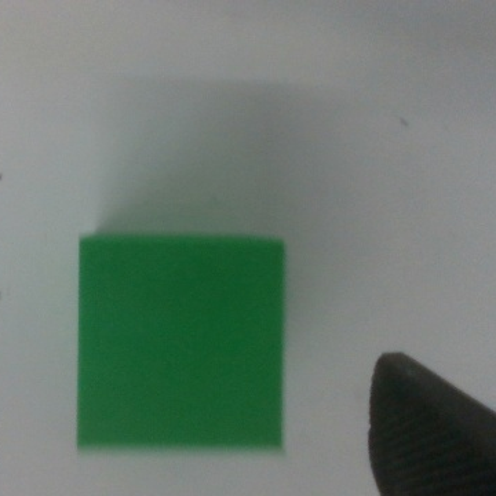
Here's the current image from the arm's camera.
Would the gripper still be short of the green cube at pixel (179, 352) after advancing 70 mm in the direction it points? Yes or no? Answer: no
